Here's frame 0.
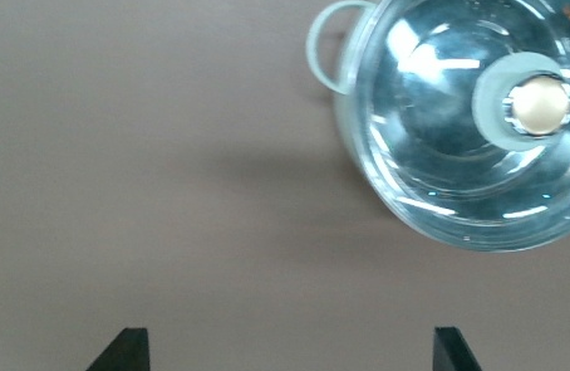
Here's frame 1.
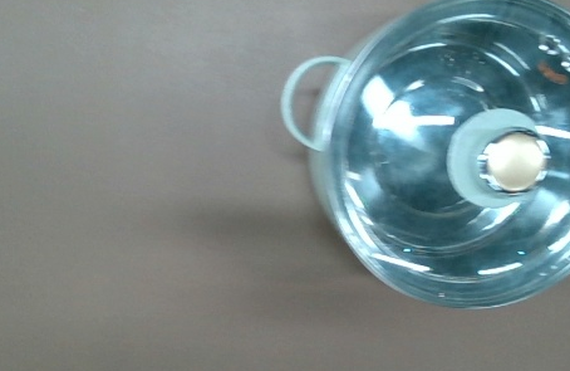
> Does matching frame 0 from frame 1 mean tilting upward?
No
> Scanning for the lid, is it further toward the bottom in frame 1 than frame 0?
Yes
